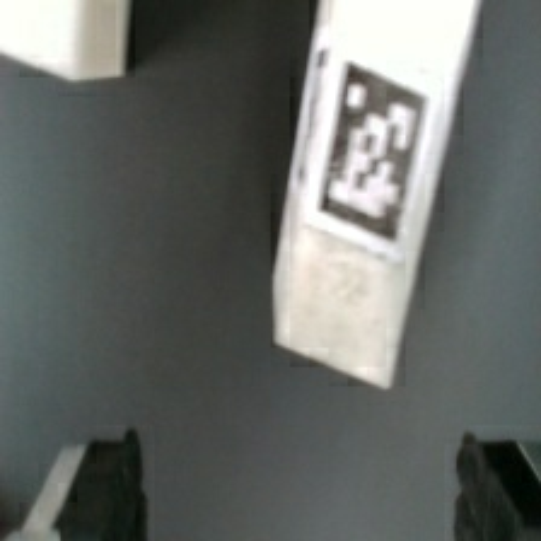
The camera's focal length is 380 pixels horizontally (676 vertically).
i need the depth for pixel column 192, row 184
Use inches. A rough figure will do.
5 inches
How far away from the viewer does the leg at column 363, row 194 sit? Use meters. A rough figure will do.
0.09 meters
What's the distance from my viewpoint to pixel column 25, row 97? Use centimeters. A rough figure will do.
11 centimeters
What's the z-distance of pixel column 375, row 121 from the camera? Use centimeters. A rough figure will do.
9 centimeters
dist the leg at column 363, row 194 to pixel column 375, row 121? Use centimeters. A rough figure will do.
1 centimeter
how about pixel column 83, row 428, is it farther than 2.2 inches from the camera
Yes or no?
yes
